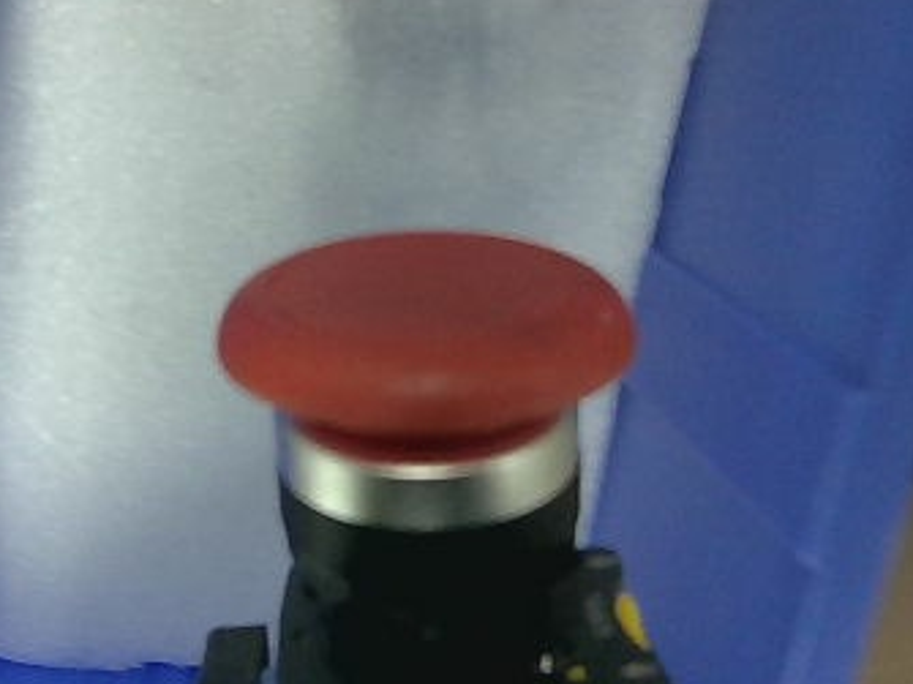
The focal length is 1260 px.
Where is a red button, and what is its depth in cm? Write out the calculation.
Pixel: (391, 336)
Opposite edges: (219, 337), (633, 337)
Size in pixels = 633 − 219 = 414 px
True size ≈ 4.9 cm
Distance = focal length × true size ÷ size in pixels = 1260 × 4.9 ÷ 414 = 14.9 cm
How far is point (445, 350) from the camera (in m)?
0.141
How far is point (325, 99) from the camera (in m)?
0.280
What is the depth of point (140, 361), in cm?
29.2
